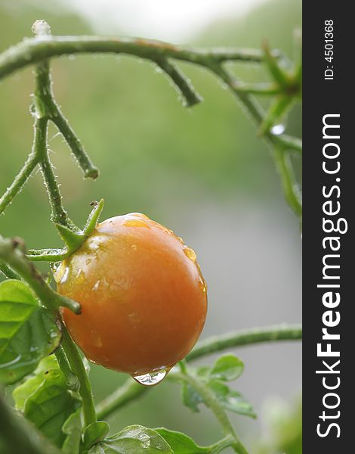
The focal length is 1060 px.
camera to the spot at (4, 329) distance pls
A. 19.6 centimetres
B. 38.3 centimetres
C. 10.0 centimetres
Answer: A
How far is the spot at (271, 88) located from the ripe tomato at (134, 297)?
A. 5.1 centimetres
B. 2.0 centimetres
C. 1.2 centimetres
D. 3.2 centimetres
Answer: A
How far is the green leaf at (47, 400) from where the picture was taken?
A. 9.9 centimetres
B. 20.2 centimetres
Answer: B
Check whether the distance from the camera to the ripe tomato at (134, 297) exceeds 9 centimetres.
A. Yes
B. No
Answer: A
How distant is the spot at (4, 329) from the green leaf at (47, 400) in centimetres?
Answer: 1.7 centimetres
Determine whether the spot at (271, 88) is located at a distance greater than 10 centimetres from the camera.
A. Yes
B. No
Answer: A
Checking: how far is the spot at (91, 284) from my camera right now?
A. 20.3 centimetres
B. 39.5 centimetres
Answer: A
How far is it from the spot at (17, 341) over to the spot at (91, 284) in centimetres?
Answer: 1.8 centimetres
